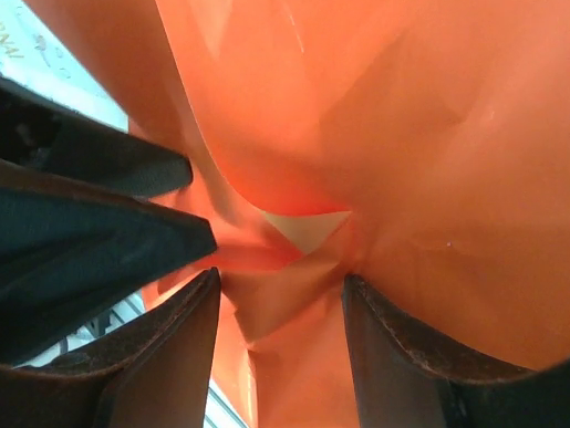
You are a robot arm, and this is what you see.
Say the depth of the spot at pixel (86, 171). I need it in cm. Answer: approximately 17.7 centimeters
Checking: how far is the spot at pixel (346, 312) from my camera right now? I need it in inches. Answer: approximately 5.5 inches
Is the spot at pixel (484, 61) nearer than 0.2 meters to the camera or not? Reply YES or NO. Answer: YES
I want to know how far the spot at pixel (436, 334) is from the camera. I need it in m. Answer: approximately 0.091 meters
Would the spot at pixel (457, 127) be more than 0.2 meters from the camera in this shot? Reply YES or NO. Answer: NO
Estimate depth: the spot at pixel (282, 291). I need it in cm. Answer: approximately 14.7 centimeters
